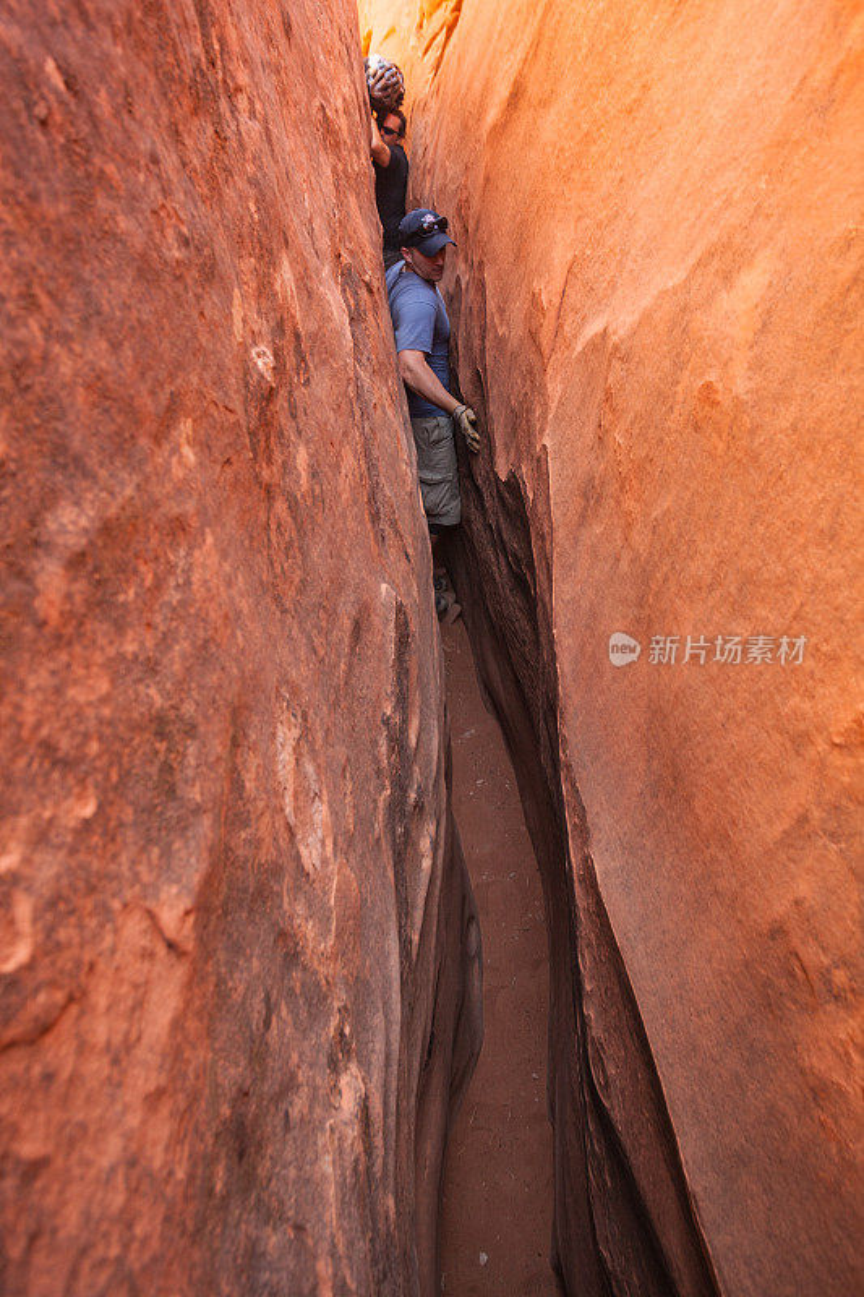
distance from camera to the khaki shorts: 3.58 m
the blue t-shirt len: 0.62 m
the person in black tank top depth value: 3.83 m
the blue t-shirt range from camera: 3.27 m
